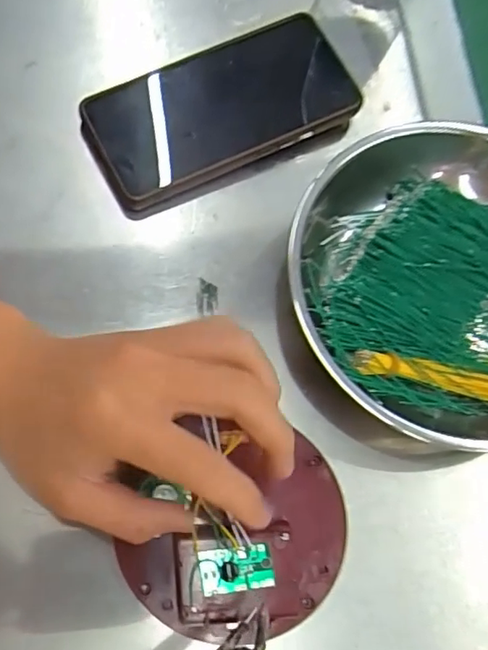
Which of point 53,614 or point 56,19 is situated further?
point 53,614

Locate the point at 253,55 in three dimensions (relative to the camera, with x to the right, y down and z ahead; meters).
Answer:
(0.002, -0.161, 0.384)

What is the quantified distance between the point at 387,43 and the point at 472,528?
0.363 metres

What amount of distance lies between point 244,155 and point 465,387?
0.189 meters

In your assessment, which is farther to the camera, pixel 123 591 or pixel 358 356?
pixel 123 591

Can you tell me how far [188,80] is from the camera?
1.206ft

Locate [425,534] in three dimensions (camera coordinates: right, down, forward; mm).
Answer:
(98, 117, 292)

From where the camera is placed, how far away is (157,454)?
208mm

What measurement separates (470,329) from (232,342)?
16.8cm

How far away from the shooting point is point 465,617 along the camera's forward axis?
11.03 inches

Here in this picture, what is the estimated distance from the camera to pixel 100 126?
0.352 metres

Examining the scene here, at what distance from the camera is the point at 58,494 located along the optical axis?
222 millimetres

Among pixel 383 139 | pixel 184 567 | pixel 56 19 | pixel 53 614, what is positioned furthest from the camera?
pixel 53 614

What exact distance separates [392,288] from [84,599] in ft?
1.473

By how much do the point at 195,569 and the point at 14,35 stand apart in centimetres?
35.4

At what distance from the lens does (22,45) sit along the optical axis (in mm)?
372

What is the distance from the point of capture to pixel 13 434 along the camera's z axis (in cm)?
22.7

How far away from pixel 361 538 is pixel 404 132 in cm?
23.2

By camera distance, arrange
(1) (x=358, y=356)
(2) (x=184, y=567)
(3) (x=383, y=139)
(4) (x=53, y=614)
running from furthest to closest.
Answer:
(4) (x=53, y=614) > (3) (x=383, y=139) > (1) (x=358, y=356) > (2) (x=184, y=567)

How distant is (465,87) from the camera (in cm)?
44.4

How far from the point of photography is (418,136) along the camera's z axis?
1.156 ft

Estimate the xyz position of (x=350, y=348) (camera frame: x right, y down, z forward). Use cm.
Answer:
(5.8, 1.8, 32.0)
